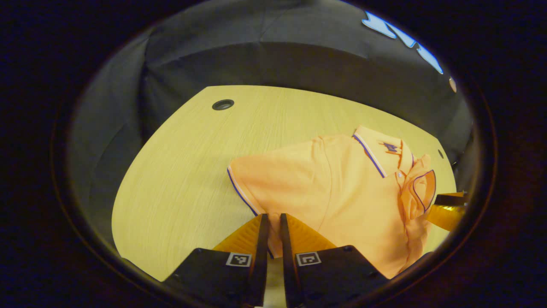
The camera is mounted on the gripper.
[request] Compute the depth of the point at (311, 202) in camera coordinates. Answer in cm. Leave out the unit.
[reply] 15.5
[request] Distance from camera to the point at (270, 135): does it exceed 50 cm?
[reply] no
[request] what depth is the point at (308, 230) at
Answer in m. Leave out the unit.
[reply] 0.101
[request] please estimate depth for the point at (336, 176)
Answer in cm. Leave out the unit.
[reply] 18.3
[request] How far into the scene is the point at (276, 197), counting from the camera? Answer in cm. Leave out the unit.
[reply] 15.8
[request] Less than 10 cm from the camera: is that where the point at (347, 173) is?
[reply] no
